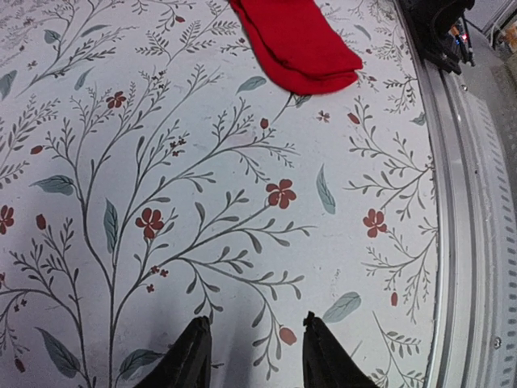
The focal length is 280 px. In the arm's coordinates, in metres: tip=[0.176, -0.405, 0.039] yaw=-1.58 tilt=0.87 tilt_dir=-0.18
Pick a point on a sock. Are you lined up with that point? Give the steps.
Sock: pixel (304, 56)
Going straight down, the gripper lands at: (243, 323)
Offset right in the picture ≈ 0.041 m
Offset up in the picture ≈ 0.180 m
Picture right, in the arm's axes = (cos(yaw), sin(yaw)) = (cos(-1.58), sin(-1.58)) = (-0.009, -1.000)
Picture up, in the arm's axes = (-sin(yaw), cos(yaw)) = (1.000, -0.009)
Move = offset right × picture right + offset up × picture up = 0.041 × (-0.009, -1.000) + 0.180 × (1.000, -0.009) = (0.180, -0.043) m
Goal = tip + move = (0.176, -0.405) + (0.180, -0.043) = (0.356, -0.448) m
Distance to move = √(0.180² + (-0.043)²) = 0.185 m
Lined up (within 0.02 m)? 0.185 ≥ 0.02, so no
